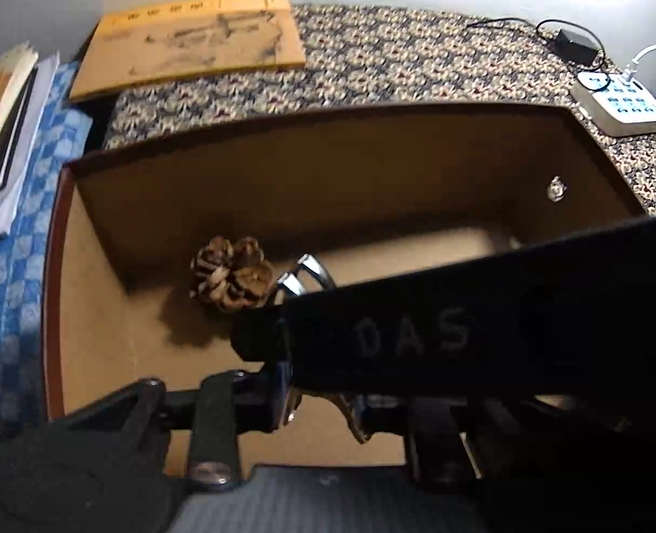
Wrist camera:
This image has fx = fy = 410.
Tell me the distance between the camera and the pine cone at (231, 280). [inches]
Estimated at 8.6 inches.

Tell me the distance between the camera and the yellow book at (190, 41). [inches]
Estimated at 14.5 inches.

Tell me the distance between the camera and the white power strip at (621, 106). [inches]
Estimated at 15.1 inches.

Tell me the distance between the camera and the spot at pixel (175, 136). [inches]
Estimated at 6.8 inches.

Tell me the distance between the camera and the spot at pixel (374, 76). [inches]
Estimated at 15.0 inches.

Tell me the distance between the camera and the open brown cardboard box at (320, 158). [inches]
Estimated at 8.5 inches.

What's the range from the camera to the cloth at (401, 60) in inches?
That's 15.9 inches.

